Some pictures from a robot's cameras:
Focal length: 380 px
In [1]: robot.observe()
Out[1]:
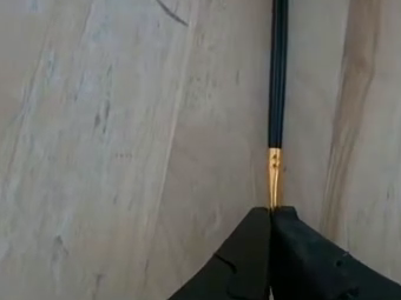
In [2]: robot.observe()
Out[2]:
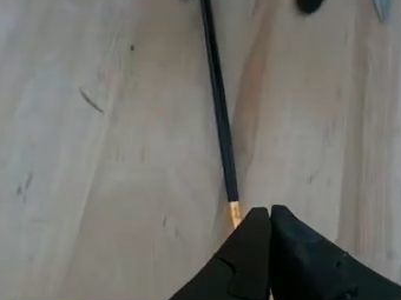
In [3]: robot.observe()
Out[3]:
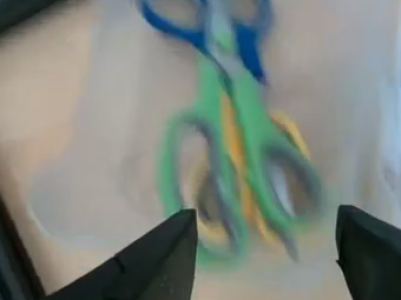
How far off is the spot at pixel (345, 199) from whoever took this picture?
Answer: About 22 centimeters from the camera.
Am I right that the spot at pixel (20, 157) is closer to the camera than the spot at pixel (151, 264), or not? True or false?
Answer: false
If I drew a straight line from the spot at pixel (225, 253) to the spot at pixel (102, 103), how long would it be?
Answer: The distance is about 13 centimeters.
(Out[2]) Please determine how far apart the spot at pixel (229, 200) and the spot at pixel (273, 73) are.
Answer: Somewhere around 6 centimeters.
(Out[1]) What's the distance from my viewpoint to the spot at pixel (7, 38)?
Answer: The spot at pixel (7, 38) sits about 10 centimeters away.
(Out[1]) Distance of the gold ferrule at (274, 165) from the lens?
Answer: I'd estimate 9 centimeters.
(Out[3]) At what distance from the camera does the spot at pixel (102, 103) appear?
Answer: Estimated at 26 centimeters.
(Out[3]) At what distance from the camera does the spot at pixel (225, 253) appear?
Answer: The spot at pixel (225, 253) sits about 23 centimeters away.
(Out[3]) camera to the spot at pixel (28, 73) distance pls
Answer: Depth: 27 centimeters.
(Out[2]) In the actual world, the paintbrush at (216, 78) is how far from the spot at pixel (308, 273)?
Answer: I get 10 centimeters.
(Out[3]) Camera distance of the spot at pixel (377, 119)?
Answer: I'd estimate 23 centimeters.
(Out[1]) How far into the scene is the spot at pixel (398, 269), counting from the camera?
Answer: It's 8 centimeters away.
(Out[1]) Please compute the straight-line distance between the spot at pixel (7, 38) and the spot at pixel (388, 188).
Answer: roughly 10 centimeters
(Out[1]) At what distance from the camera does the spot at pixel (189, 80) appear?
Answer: Roughly 9 centimeters from the viewpoint.
